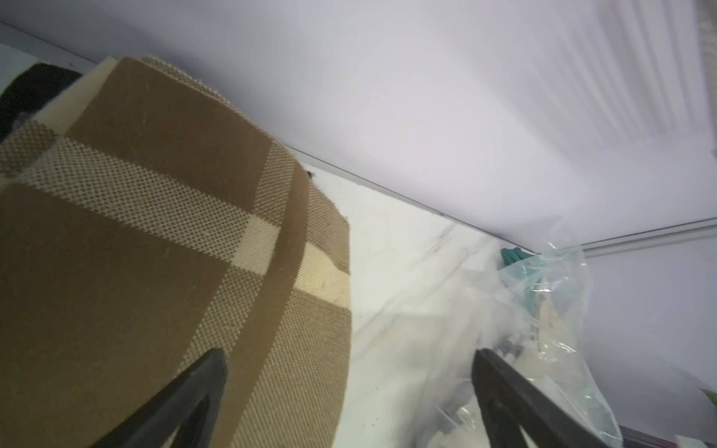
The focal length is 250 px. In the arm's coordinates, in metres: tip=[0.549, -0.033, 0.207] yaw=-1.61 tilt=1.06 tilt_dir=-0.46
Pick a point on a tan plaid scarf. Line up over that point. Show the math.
Tan plaid scarf: at (175, 237)
Going straight down, the gripper lands at: (275, 358)
Error right in the image ≈ -0.068 m
Error up in the image ≈ 0.059 m
Image right, in the arm's axes = (cos(yaw), sin(yaw)) = (cos(-1.61), sin(-1.61)) = (-0.039, -0.999)
Image up, in the arm's axes = (-sin(yaw), cos(yaw)) = (0.999, -0.039)
Move = error right × image right + error up × image up = -0.068 × (-0.039, -0.999) + 0.059 × (0.999, -0.039) = (0.062, 0.066) m
Target = tip + move = (0.549, -0.033) + (0.062, 0.066) = (0.611, 0.033) m
Distance to move = √(0.062² + 0.066²) = 0.091 m
Already lined up (within 0.02 m)? 0.091 ≥ 0.02, so no
